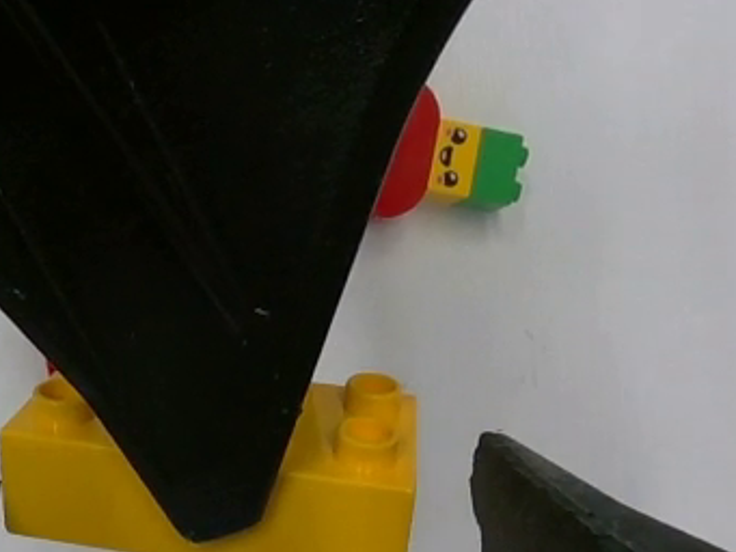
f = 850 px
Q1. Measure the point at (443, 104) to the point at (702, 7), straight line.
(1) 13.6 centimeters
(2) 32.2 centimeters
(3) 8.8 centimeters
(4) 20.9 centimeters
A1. 1

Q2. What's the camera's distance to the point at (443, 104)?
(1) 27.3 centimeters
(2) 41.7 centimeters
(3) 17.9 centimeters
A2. 2

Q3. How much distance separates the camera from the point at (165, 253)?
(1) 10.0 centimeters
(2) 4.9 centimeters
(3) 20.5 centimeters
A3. 1

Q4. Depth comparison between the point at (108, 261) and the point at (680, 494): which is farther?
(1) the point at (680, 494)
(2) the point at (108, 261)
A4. 1

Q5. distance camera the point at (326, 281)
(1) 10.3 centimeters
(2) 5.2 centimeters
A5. 1

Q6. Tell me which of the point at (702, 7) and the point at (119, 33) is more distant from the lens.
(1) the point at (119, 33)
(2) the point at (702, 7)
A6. 2

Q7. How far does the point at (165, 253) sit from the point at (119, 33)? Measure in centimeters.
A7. 2.6 centimeters

